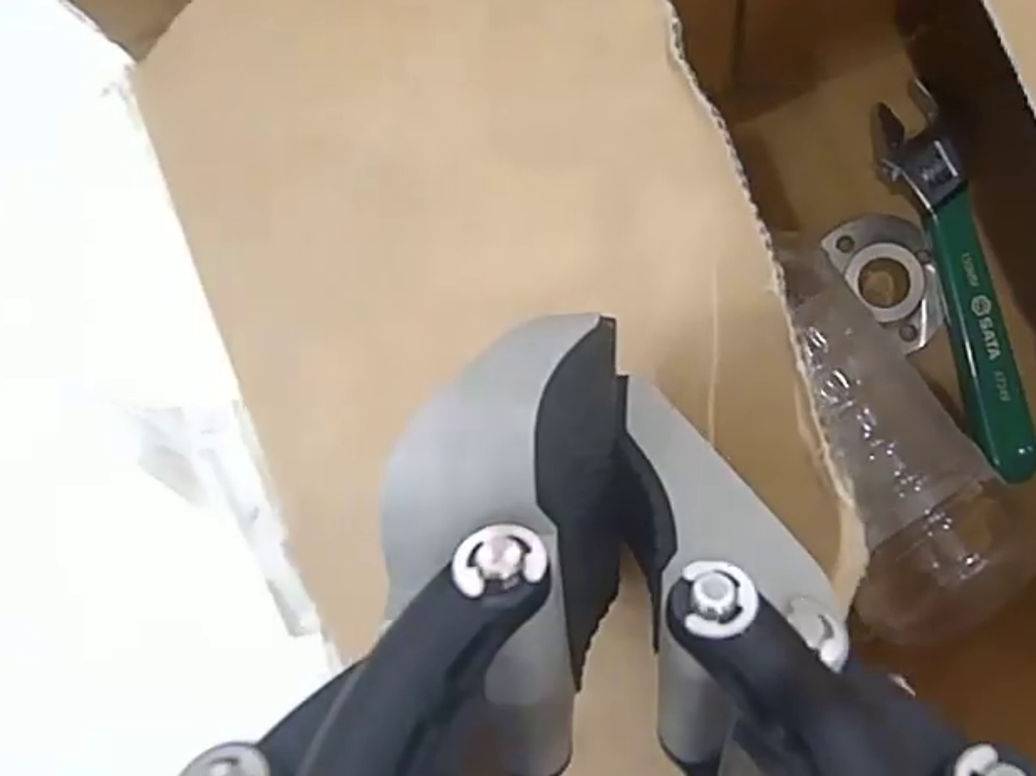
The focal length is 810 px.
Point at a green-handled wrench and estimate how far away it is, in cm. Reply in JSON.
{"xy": [973, 331], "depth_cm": 30.3}
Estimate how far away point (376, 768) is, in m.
0.071
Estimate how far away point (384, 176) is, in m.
0.167
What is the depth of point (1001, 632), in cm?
26.1
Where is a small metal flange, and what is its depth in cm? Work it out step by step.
Location: (889, 279)
Edges: (854, 219), (944, 331)
Span in the image = sqrt((944 - 854)^2 + (331 - 219)^2) = 144 px
Real span: about 5.6 cm
Depth = focal length * real span / span in the image = 810 * 5.6 / 144 = 31.5 cm
